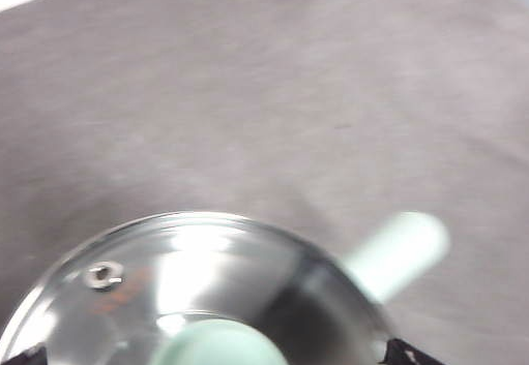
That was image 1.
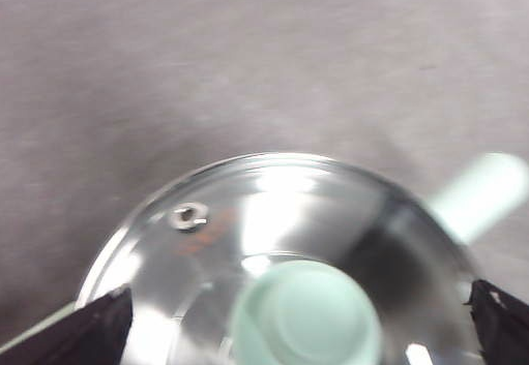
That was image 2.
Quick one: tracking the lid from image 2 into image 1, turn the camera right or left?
left

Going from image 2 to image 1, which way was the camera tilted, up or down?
up

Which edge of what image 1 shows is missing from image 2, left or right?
right

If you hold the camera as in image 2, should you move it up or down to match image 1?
up

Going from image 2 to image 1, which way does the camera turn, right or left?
right

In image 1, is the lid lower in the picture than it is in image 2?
yes

